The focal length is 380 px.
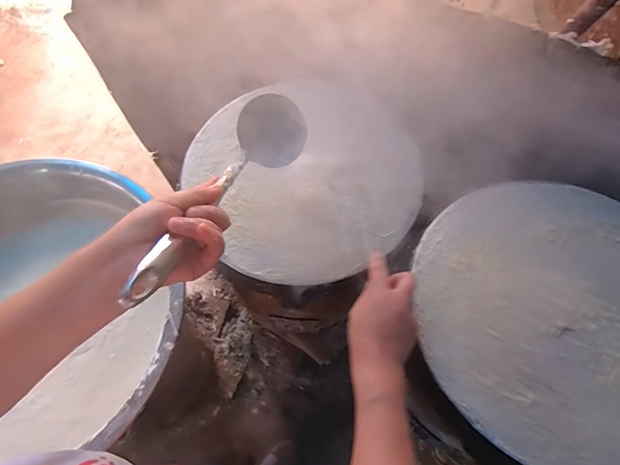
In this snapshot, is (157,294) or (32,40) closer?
(157,294)

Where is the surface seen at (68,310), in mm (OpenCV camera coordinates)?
(-185, 59, 293)

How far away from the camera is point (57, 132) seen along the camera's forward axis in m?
1.957

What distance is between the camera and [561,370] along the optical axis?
465 millimetres

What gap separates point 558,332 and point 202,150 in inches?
22.20

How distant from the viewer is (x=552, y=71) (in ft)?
1.859

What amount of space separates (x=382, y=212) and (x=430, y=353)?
7.86 inches

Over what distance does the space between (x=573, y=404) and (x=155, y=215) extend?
0.494m

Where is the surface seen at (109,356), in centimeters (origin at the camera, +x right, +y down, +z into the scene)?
(-35.4, 21.6, 68.2)

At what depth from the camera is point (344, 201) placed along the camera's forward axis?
56.5cm

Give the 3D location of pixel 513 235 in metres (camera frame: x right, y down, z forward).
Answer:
(0.282, 0.002, 0.539)

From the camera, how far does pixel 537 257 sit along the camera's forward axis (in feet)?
1.722

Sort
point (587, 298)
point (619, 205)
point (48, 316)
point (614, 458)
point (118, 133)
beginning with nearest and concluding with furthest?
point (48, 316)
point (614, 458)
point (587, 298)
point (619, 205)
point (118, 133)

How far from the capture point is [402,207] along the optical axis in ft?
1.863

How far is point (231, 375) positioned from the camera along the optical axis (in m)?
1.283

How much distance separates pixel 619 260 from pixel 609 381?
0.164 metres

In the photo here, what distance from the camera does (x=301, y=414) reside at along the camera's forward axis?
1264 millimetres

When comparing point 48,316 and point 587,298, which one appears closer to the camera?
point 48,316

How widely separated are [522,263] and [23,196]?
2.959 ft

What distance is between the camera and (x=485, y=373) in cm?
47.1

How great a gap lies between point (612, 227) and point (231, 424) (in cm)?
116.7

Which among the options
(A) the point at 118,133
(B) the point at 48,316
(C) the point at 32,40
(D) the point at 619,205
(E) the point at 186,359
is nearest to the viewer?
(B) the point at 48,316

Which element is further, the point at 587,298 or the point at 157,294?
the point at 157,294
